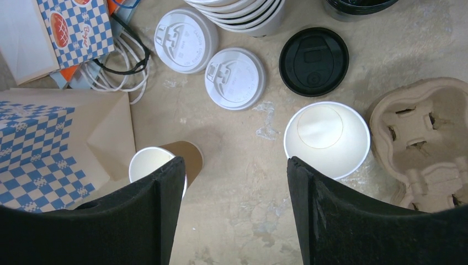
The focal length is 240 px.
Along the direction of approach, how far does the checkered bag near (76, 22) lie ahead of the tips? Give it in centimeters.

29.1

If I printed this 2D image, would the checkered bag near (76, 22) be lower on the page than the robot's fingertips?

no

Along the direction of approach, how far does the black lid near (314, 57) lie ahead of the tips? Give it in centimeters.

18.6

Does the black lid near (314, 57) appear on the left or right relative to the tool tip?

right

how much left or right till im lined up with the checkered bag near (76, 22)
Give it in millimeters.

252 left

